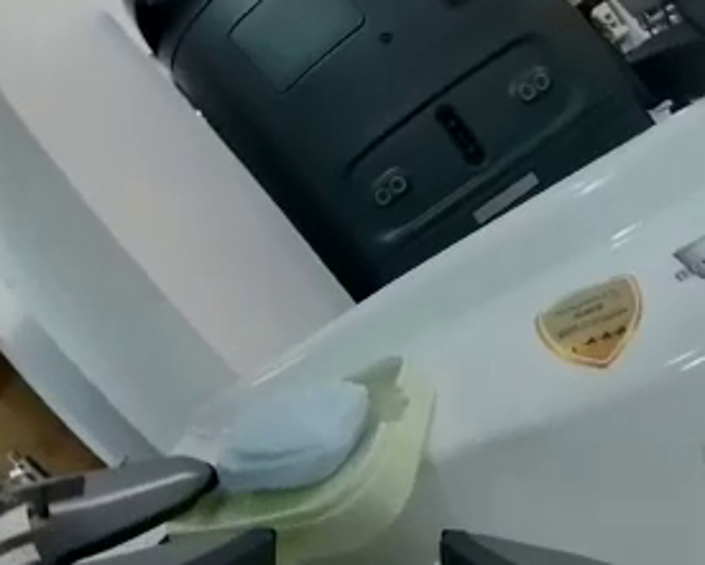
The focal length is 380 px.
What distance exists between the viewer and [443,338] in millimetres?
178

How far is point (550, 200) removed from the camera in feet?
0.543

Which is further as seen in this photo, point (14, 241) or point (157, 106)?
point (157, 106)

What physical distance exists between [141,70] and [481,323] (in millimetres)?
511

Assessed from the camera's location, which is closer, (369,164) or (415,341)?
(415,341)

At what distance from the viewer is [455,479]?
11.8 cm

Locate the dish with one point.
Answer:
(361,461)

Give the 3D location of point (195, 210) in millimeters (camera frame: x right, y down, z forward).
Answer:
(-158, -75, 380)

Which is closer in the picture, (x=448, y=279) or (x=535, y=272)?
(x=535, y=272)

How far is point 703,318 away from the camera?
0.090 meters

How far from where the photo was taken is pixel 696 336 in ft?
0.288

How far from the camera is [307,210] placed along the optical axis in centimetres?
55.9

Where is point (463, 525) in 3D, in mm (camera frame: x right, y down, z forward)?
(40, 86, 118)

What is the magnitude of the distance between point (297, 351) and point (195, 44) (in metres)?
0.513

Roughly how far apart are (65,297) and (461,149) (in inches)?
19.31

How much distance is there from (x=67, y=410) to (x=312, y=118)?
1112mm

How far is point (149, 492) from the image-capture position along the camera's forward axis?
12.9 centimetres

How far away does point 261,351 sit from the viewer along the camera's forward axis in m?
0.347
